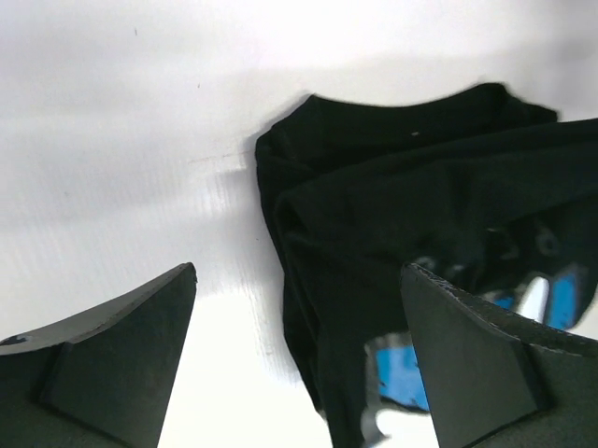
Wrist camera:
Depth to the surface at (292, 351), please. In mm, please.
253
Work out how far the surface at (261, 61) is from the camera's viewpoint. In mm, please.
224
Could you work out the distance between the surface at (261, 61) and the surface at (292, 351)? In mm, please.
191
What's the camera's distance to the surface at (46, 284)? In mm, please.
206
